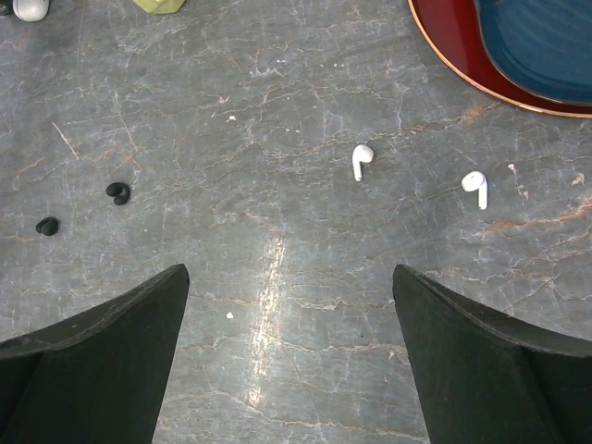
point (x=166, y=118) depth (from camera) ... 40.4 centimetres
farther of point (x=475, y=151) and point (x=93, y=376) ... Point (x=475, y=151)
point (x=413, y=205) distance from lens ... 31.7 centimetres
